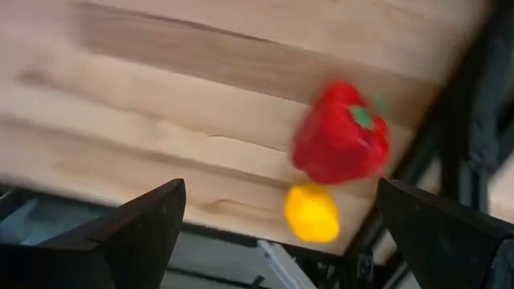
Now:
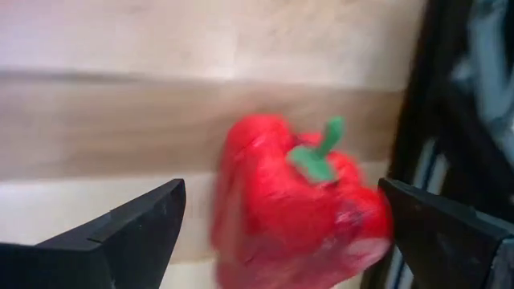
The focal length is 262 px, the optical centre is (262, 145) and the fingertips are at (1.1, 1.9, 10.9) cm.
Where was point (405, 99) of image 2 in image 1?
[438, 91]
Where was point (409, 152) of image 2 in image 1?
[425, 126]
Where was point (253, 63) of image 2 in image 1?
[335, 46]
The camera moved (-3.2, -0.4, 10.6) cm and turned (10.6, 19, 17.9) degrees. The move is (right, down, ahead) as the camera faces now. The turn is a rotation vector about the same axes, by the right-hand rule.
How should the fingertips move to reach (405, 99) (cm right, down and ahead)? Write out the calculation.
In image 1: (438, 91)
Lens distortion: small
Corrected for the turn = (438, 91) rotated by (-10.6, -19, -17.9) degrees = (316, 113)
Parallax in x = 316 - 405 = -89 px
Pixels from centre = 316 - 262 = 54 px
Depth = (focal length * move right - pixels from centre * move ahead) / parallax = (262 * (-3.2) - 54 * 10.6) / (-89) = (-838.4 - 572.4) / (-89) = -1410.8 / (-89) = 15.9 cm
Right of the camera = (x - centre x) * depth / focal length = (405 - 262) * 15.9 / 262 = 8.7 cm
Down from the camera = (y - centre y) * depth / focal length = (99 - 145) * 15.9 / 262 = -2.8 cm
Offset = (right, down, depth) - fingertips = (8.7, -2.8, 15.9) - (1.1, 1.9, 10.9) = (7.6, -4.7, 5.0) cm
Between the fingers? no
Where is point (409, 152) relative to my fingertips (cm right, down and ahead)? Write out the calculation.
In image 1: (425, 126)
Lens distortion: small
Corrected for the turn = (425, 126) rotated by (-10.6, -19, -17.9) degrees = (318, 143)
Parallax in x = 318 - 409 = -91 px
Pixels from centre = 318 - 262 = 56 px
Depth = (focal length * move right - pixels from centre * move ahead) / parallax = (262 * (-3.2) - 56 * 10.6) / (-91) = (-838.4 - 593.6) / (-91) = -1432 / (-91) = 15.7 cm
Right of the camera = (x - centre x) * depth / focal length = (409 - 262) * 15.7 / 262 = 8.8 cm
Down from the camera = (y - centre y) * depth / focal length = (152 - 145) * 15.7 / 262 = 0.4 cm
Offset = (right, down, depth) - fingertips = (8.8, 0.4, 15.7) - (1.1, 1.9, 10.9) = (7.7, -1.5, 4.8) cm
Between the fingers? no
